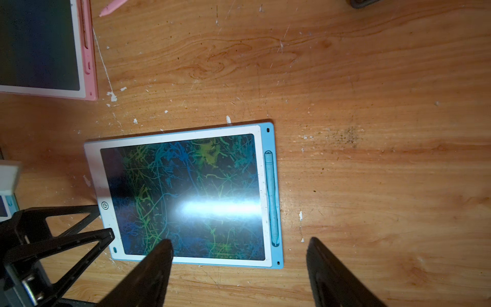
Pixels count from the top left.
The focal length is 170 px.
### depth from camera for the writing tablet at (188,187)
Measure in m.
about 0.243 m

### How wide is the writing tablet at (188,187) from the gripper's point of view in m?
about 0.188 m

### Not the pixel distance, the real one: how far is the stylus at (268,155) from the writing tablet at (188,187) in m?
about 0.121 m

